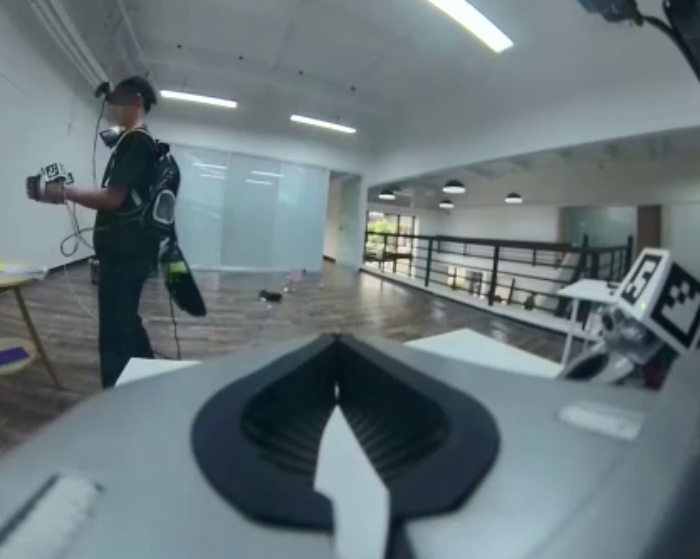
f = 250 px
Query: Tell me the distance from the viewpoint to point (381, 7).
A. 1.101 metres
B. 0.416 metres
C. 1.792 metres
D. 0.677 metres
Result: C.
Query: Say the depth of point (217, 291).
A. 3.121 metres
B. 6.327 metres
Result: A.
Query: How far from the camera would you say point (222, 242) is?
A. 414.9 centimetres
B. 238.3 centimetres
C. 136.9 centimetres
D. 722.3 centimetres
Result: A.
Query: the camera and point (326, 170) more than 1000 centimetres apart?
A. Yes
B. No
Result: B.
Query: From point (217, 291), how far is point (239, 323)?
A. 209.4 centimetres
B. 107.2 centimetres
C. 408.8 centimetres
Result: B.
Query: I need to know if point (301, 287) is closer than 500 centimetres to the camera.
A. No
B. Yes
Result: B.
